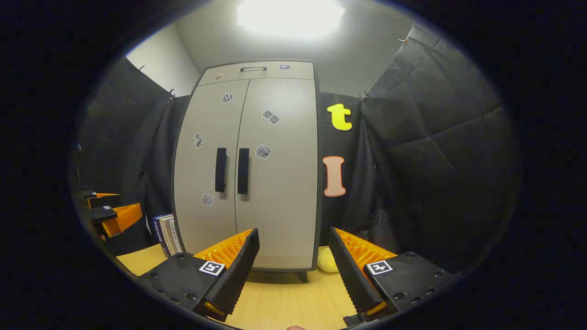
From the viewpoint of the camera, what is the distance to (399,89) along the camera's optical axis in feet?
1.774

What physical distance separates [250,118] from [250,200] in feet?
0.953

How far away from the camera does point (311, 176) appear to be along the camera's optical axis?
43.6cm

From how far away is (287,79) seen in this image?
47.1 cm

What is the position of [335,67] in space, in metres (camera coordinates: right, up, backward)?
(0.445, 1.246, -1.212)

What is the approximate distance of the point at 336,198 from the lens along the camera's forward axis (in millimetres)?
1018

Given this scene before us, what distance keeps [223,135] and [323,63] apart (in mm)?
1530

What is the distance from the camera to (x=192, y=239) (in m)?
0.397

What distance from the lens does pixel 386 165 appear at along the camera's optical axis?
2.682 feet

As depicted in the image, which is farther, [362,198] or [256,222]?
[362,198]

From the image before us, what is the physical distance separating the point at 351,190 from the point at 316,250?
72.2 cm

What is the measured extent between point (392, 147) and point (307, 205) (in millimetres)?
656

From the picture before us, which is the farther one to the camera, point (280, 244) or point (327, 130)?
point (327, 130)

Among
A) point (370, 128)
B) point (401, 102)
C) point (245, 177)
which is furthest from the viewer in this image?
point (370, 128)

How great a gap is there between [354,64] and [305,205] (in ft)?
6.028

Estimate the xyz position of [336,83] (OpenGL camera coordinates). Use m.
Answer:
(0.402, 0.926, -1.169)

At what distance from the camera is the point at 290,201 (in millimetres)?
428

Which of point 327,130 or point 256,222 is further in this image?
point 327,130

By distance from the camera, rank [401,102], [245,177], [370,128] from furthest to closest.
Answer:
[370,128] > [401,102] > [245,177]

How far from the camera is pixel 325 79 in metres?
1.172

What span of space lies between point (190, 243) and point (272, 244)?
0.341 metres

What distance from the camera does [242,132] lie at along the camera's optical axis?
1.428 feet

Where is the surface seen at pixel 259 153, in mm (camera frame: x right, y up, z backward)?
(-105, 51, -432)
